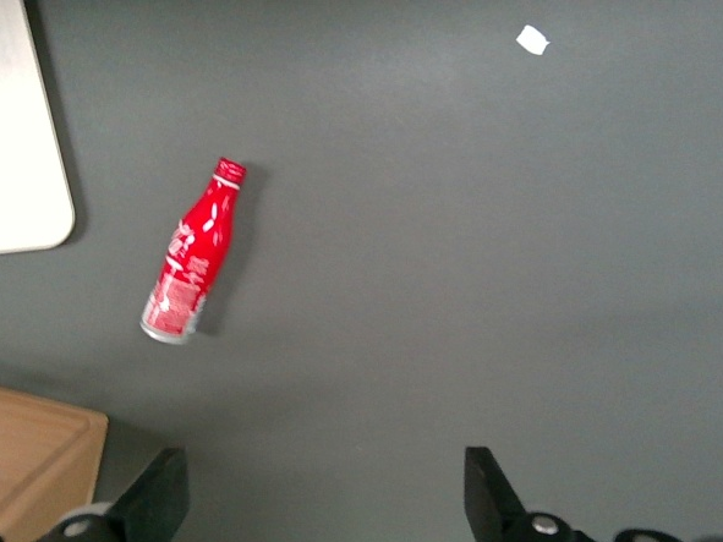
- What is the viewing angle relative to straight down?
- Around 11 degrees
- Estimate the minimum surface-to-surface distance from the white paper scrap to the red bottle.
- Around 29.6 centimetres
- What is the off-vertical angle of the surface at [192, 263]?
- Around 86 degrees
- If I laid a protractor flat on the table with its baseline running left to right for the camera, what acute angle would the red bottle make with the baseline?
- Around 65 degrees
